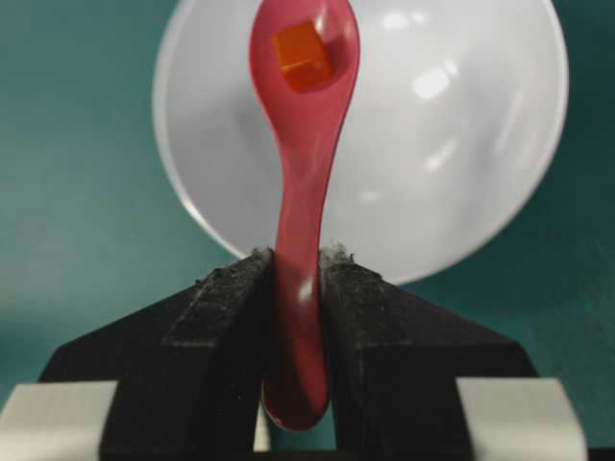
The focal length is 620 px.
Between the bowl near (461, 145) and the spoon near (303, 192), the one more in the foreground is the spoon.
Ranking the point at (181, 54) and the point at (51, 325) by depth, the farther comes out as the point at (51, 325).
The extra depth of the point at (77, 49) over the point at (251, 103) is 5.9 cm.
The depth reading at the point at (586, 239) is 26.1 cm.
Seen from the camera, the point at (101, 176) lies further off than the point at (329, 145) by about 16.8 cm.
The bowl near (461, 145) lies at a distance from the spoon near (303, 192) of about 12.4 cm.
